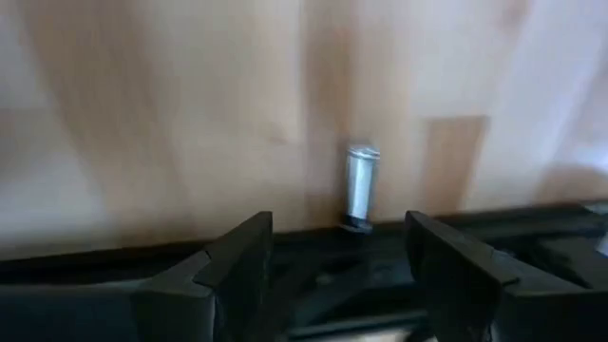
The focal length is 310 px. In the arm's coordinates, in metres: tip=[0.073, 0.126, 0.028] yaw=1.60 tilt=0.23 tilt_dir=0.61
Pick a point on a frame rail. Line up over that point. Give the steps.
Frame rail: at (313, 249)
Going straight down, the gripper lands at: (319, 169)
Gap right in the image ≈ -0.004 m
Gap up in the image ≈ -0.037 m
Image right, in the arm's axes = (cos(yaw), sin(yaw)) = (cos(1.60), sin(1.60)) = (-0.029, 1.000)
Image up, in the arm's axes = (-sin(yaw), cos(yaw)) = (-1.000, -0.029)
Move = gap right × image right + gap up × image up = -0.004 × (-0.029, 1.000) + (-0.037) × (-1.000, -0.029) = (0.037, -0.003) m
Goal = tip + move = (0.073, 0.126) + (0.037, -0.003) = (0.110, 0.123) m
Distance to move = √(0.037² + (-0.003)²) = 0.037 m
Lined up before moving (within 0.02 m)? 0.037 ≥ 0.02, so no
